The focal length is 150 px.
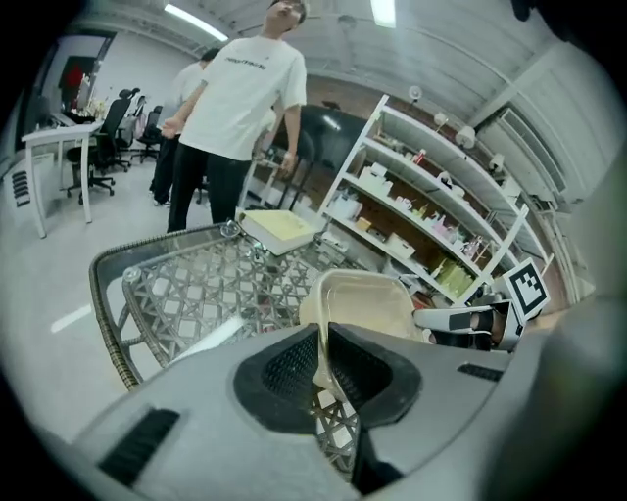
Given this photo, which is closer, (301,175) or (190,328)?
(190,328)

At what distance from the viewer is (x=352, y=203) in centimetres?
142.7

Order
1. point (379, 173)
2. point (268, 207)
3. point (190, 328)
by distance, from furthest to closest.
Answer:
point (268, 207) > point (379, 173) > point (190, 328)

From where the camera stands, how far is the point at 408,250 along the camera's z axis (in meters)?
1.33

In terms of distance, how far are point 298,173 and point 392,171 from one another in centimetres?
134.5

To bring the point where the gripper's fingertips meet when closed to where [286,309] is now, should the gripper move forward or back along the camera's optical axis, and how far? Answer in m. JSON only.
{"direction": "forward", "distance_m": 0.151}

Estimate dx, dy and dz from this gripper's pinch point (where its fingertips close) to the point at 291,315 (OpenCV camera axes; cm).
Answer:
(-5.6, 6.5, 14.5)

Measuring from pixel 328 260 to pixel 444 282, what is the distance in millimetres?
1611

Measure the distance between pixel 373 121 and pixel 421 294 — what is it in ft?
7.22

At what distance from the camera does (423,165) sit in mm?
1527

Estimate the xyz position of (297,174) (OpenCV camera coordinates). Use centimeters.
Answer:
(-31.2, -117.3, 211.8)

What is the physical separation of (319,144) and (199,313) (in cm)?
195.8

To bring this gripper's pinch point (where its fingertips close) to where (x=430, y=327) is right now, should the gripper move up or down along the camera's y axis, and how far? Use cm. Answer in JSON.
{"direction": "down", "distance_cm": 4.5}

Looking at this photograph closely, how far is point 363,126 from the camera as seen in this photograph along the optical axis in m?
1.31

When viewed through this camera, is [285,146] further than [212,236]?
Yes

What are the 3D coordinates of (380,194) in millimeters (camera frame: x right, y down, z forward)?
(610, -550, 1322)

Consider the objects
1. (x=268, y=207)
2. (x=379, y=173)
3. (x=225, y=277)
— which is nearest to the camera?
(x=225, y=277)

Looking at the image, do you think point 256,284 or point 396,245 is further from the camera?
point 396,245

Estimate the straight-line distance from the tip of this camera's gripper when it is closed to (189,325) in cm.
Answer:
18.7

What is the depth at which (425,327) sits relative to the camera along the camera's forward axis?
156 mm

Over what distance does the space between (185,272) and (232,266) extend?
0.09 metres

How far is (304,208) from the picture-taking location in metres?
2.28

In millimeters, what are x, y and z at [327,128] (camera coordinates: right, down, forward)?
(119, -1450, 1458)

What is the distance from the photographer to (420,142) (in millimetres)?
1238

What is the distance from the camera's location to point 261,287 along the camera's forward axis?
0.27 m

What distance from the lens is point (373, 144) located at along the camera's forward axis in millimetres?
1201

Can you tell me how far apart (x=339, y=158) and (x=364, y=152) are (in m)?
0.35
